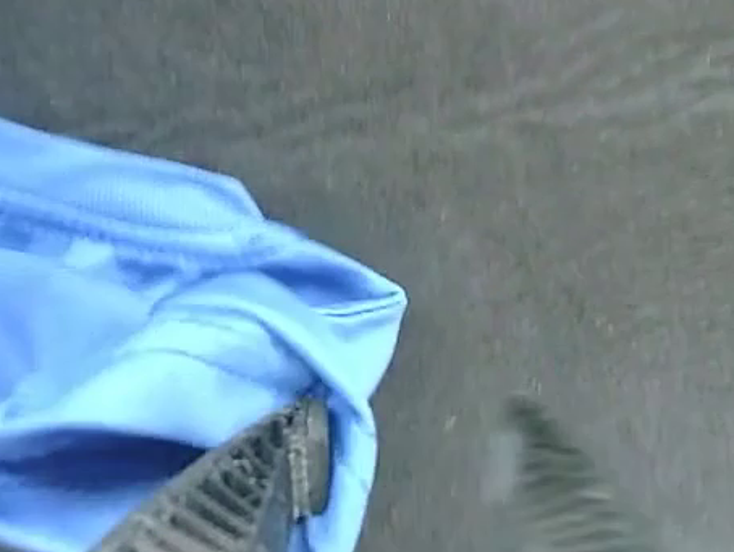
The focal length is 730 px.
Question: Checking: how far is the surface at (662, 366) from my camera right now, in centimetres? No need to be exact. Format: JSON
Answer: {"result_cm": 20}

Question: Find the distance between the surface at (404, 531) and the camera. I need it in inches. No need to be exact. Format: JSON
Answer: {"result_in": 8}

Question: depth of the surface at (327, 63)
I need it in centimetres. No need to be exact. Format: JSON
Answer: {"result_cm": 19}

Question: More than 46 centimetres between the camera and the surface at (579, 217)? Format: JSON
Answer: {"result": false}

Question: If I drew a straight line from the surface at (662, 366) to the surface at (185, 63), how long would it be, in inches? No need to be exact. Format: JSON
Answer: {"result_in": 6}

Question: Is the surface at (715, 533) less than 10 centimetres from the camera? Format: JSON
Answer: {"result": false}

